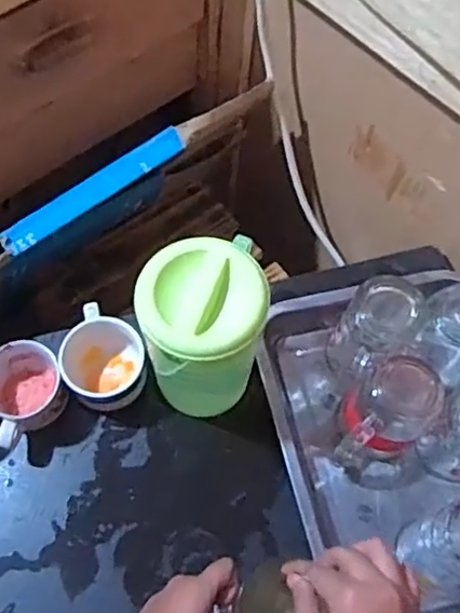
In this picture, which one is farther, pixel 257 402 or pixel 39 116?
pixel 39 116

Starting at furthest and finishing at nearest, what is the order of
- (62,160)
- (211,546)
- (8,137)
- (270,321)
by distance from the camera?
(62,160) > (8,137) > (270,321) > (211,546)

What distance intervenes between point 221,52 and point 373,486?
0.612m

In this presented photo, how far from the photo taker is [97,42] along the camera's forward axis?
2.644 ft

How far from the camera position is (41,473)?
2.220 ft

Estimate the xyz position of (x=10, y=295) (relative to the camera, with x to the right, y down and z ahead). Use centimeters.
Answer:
(-28.6, -1.4, 83.3)

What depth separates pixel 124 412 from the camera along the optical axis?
701 mm

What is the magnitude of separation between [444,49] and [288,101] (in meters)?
0.283

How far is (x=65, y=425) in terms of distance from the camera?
0.694 metres

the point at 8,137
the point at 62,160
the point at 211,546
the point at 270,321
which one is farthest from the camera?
the point at 62,160

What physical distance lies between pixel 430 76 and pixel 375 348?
10.62 inches

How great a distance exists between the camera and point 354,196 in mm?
897

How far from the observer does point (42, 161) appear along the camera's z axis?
0.907 m

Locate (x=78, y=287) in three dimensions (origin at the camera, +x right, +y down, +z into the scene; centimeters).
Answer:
(-22.2, -2.7, 94.2)

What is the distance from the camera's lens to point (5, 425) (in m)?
0.633

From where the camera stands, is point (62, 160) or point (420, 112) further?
point (62, 160)

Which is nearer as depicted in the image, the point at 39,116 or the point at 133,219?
the point at 39,116

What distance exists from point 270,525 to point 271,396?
0.417ft

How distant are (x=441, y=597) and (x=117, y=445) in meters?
0.346

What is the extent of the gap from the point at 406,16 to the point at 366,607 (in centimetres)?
51.3

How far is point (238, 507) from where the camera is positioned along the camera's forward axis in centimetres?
66.0

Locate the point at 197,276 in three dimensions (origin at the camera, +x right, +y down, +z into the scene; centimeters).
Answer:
(-2.8, -2.4, 54.4)

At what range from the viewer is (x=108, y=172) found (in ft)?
2.481
